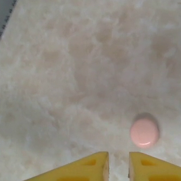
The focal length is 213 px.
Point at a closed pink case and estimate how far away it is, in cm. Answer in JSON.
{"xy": [144, 132], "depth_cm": 35.4}
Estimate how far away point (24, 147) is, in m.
0.469
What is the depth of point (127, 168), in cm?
36.6
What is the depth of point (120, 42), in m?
0.449
